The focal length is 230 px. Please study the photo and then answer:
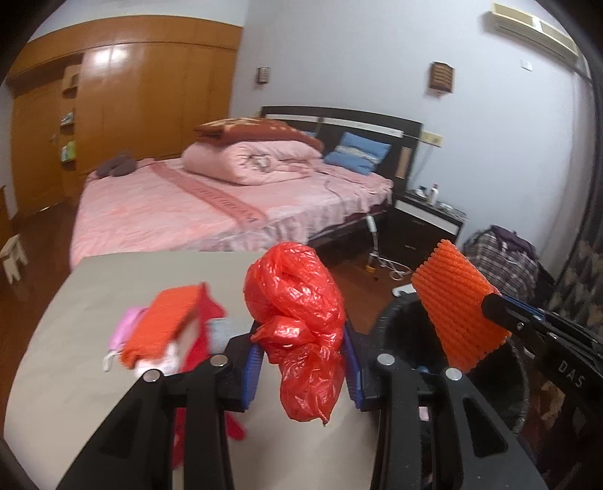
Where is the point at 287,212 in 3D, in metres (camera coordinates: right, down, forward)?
(-0.058, -0.182, 0.940)

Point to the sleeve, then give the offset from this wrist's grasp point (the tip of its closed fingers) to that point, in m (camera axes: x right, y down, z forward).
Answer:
(456,308), offset (0.129, 0.009, 0.027)

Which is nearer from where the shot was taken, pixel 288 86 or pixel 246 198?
pixel 246 198

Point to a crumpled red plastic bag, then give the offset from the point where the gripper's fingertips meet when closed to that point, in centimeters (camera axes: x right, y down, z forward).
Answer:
[298, 320], offset (-0.1, -0.9, -3.9)

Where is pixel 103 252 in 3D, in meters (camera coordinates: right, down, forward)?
(-0.572, -0.012, 0.483)

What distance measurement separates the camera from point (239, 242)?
2.601 feet

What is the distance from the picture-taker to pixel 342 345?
9.6cm

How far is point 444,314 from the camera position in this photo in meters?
0.17

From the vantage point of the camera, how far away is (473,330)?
136 mm

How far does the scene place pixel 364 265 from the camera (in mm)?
1475

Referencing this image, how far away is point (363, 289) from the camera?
1.25 meters

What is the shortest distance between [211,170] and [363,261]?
109.2 centimetres

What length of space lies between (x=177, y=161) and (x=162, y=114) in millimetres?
1447

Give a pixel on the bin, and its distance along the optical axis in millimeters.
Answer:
(407, 324), 374 millimeters

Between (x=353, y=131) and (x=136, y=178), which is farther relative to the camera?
(x=353, y=131)

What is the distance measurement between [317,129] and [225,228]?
173.4cm

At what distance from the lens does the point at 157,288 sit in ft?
1.14

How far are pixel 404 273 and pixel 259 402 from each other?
1.43 metres

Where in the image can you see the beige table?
(75, 339)

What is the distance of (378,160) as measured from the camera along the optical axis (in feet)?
5.19

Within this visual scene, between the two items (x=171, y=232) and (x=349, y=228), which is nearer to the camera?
(x=171, y=232)
